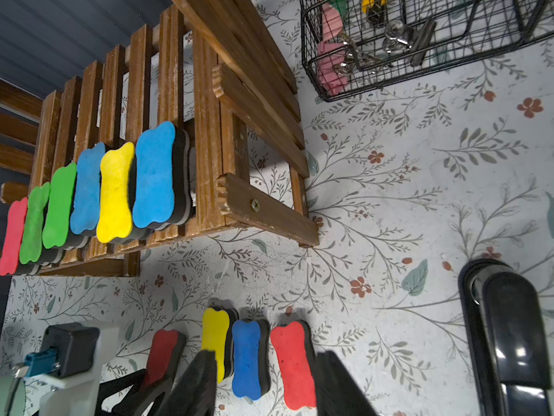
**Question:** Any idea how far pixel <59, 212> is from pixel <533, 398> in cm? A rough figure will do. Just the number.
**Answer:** 37

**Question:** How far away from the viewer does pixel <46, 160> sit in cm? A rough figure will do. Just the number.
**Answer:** 31

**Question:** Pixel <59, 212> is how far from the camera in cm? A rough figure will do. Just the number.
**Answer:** 24

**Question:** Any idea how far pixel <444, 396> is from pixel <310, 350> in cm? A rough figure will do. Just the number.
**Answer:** 11

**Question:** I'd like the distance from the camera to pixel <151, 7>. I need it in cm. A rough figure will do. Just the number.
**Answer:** 50

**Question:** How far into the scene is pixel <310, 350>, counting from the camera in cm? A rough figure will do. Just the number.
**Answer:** 27

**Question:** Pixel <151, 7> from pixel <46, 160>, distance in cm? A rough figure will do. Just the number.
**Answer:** 35

